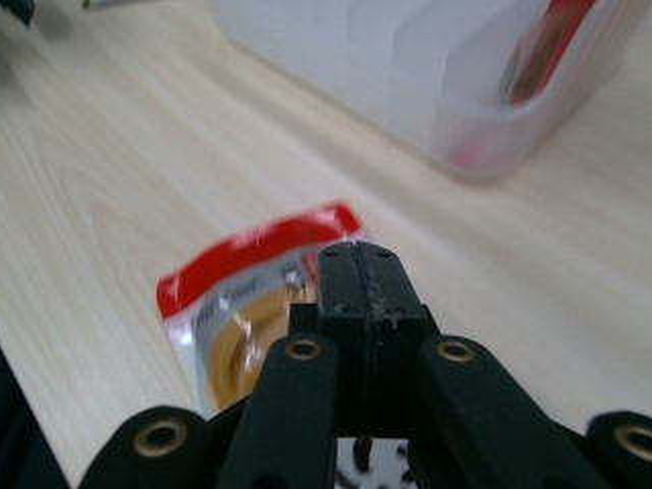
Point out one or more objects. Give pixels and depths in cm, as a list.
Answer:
- red-topped pouch (229, 306): 17.3 cm

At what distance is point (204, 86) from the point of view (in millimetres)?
269

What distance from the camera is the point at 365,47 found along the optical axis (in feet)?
0.61

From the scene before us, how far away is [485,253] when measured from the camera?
0.19 metres

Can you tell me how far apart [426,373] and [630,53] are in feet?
0.85

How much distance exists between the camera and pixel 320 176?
222 millimetres

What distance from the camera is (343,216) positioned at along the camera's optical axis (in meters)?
0.20

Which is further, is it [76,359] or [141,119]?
[141,119]

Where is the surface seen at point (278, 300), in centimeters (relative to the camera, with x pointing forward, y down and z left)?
(17.2, 2.2, 1.9)

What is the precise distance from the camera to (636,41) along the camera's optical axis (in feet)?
0.81

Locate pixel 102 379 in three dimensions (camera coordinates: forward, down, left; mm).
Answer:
(179, 56, 92)

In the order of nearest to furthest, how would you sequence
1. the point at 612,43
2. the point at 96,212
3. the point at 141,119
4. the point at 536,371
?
1. the point at 536,371
2. the point at 612,43
3. the point at 96,212
4. the point at 141,119

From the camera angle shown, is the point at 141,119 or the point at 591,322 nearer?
the point at 591,322

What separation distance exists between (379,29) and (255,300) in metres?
0.12

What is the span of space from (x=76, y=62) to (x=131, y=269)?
18.7 cm

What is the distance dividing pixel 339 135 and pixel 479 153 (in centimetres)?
7.8

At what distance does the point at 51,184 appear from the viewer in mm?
240

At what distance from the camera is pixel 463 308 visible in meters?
0.18
